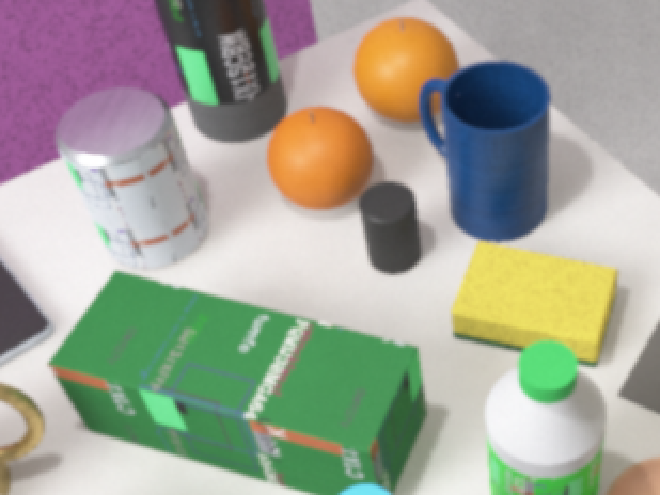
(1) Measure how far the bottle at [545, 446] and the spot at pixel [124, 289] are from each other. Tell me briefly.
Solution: Around 29cm.
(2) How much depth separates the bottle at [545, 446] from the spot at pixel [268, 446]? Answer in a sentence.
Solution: The spot at pixel [268, 446] sits 9cm further back.
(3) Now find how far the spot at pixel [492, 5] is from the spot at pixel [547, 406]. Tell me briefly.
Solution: About 192cm.
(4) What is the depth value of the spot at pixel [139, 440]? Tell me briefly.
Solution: About 68cm from the camera.
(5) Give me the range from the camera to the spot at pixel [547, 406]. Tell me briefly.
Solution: Roughly 51cm.
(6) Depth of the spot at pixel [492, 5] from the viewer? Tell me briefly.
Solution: 232cm, roughly.
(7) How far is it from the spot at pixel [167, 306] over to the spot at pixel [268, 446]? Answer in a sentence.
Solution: That's roughly 11cm.
